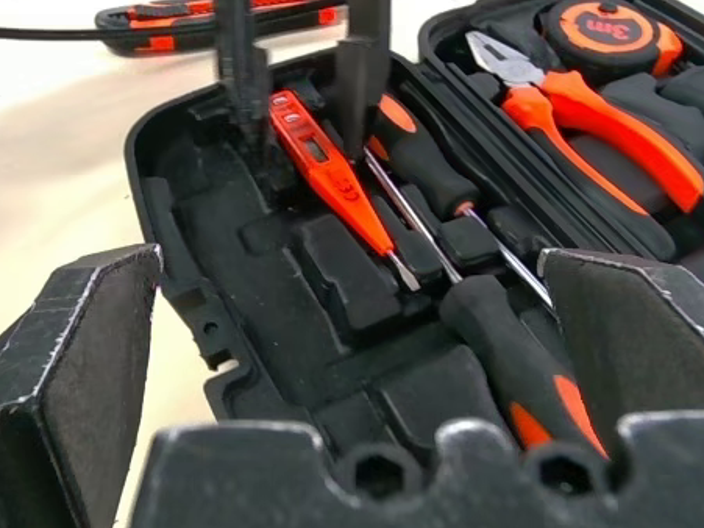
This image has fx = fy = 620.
Would the tape measure seen at (606, 30) be more than 60 cm from the camera in this shot? Answer yes or no. no
Depth reading at the spot at (611, 417)? Tell me briefly. Close to 8.6 cm.
Could you estimate how far the spot at (141, 299) is from the camera? Answer in a sentence. The depth is 9.2 cm.
What's the z-distance of the spot at (350, 419) from the camera? Tell me briefly. 19.9 cm from the camera.
Along the viewing direction, how far away is the spot at (376, 25)? Tell me briefly. 24.2 cm or so.
Depth of the spot at (35, 147) from the viewer? Tell me briefly. Somewhere near 29.7 cm.
What depth does the camera see the spot at (618, 292) at? Answer in a sentence. It's about 8.1 cm away.
